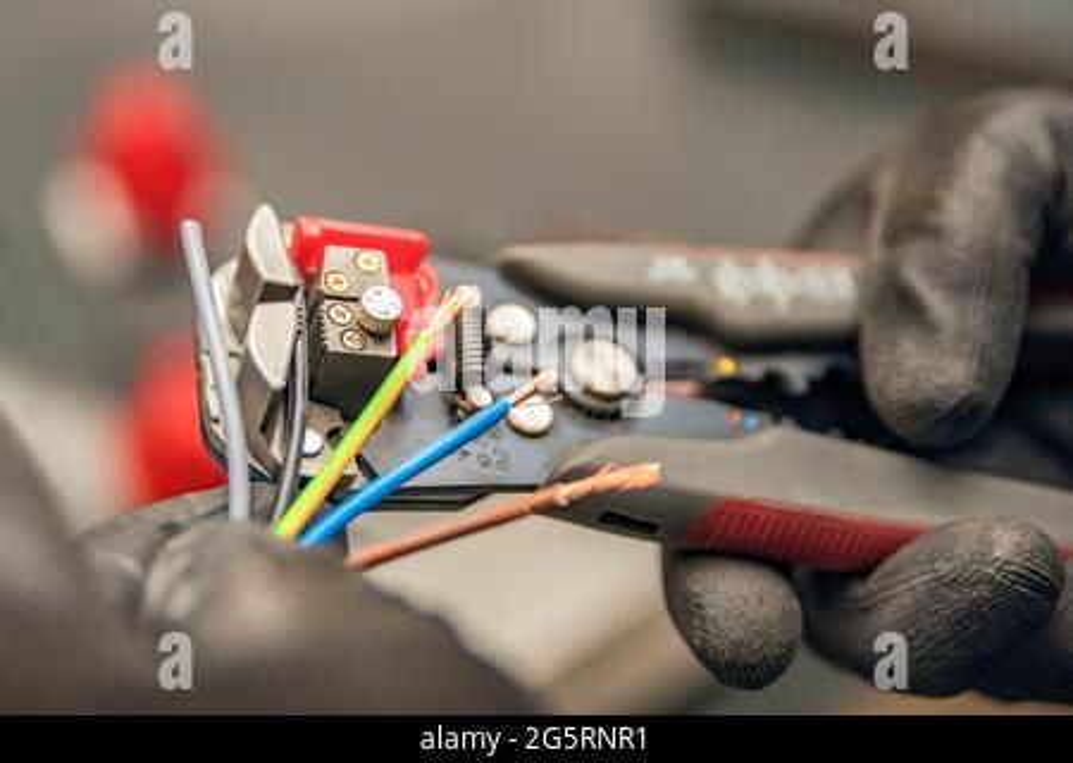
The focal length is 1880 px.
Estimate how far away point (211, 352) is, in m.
0.223
